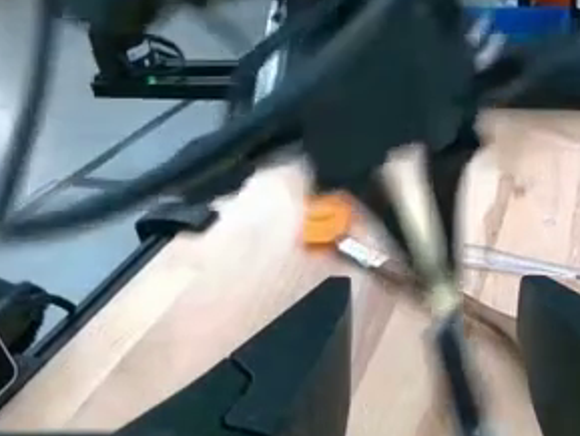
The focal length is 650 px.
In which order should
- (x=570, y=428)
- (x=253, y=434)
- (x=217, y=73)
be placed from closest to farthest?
(x=253, y=434) → (x=570, y=428) → (x=217, y=73)

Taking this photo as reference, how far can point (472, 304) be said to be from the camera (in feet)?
1.17

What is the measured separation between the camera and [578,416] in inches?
3.13

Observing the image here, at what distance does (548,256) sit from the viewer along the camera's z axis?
0.39 metres

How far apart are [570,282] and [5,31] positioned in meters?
4.66

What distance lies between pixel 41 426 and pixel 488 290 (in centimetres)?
25.1

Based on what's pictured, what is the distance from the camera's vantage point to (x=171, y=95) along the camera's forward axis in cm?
74.1

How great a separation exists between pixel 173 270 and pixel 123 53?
1.240ft

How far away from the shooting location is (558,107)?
56.4 centimetres

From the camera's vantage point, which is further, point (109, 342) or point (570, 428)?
point (109, 342)

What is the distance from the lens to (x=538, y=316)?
0.09m

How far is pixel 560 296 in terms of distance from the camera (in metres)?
0.09

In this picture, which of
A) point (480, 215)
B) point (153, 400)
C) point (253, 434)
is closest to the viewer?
point (253, 434)

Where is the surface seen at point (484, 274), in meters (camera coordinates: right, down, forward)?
(0.119, 0.034, 0.387)

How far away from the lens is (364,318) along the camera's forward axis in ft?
1.23

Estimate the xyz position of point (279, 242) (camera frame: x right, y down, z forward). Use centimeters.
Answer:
(-0.6, 1.6, 45.8)

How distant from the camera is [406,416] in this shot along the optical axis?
1.012ft

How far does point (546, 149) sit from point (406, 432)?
301 millimetres

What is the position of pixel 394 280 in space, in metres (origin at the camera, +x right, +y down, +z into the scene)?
(0.065, 0.038, 0.397)

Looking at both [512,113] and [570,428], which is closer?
[570,428]

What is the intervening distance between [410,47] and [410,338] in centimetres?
20.0

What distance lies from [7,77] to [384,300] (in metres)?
3.74

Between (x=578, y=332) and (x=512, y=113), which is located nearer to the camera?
(x=578, y=332)
